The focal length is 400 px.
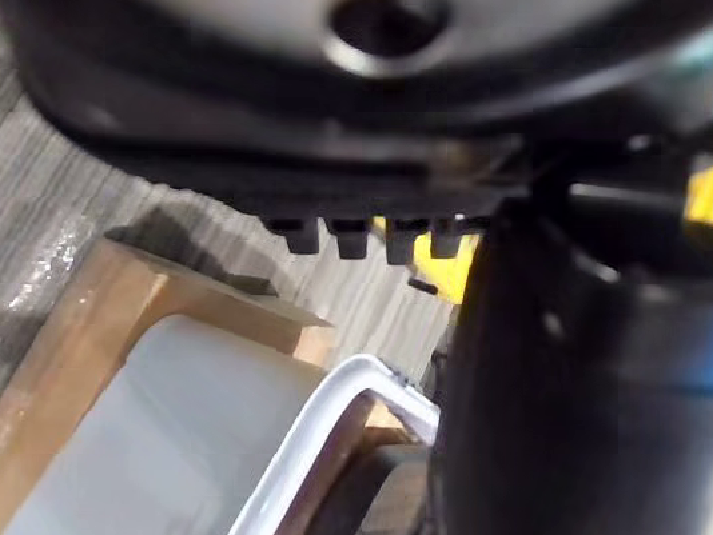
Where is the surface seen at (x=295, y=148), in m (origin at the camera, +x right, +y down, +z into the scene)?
(-0.007, -0.015, 0.051)

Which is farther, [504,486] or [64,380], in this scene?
[64,380]

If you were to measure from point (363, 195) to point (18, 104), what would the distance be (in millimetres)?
662

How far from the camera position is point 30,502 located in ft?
1.499

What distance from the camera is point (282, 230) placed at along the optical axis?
96mm

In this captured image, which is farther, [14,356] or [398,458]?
[14,356]

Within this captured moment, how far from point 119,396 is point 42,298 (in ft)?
0.876

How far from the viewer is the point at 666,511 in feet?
0.148

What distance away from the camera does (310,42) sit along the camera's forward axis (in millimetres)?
44

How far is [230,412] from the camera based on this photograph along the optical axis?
37.1 centimetres

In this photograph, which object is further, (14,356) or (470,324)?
(14,356)

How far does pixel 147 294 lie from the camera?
1.717ft

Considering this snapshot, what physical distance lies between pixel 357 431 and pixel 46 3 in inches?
13.84

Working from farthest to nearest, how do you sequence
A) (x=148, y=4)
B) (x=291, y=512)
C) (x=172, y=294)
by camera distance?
(x=172, y=294), (x=291, y=512), (x=148, y=4)

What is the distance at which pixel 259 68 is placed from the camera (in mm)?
46

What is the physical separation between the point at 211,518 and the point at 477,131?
0.377m

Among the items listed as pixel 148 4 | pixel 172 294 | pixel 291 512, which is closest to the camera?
pixel 148 4

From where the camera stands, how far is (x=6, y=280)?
1.926ft

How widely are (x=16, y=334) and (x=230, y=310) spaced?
0.355 metres

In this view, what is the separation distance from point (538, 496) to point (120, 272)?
0.621 meters

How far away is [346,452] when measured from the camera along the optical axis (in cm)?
34.0

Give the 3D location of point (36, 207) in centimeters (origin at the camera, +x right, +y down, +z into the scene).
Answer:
(-44.3, -8.2, 58.5)

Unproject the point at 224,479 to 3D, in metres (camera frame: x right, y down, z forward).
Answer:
(-0.110, 0.179, 0.337)
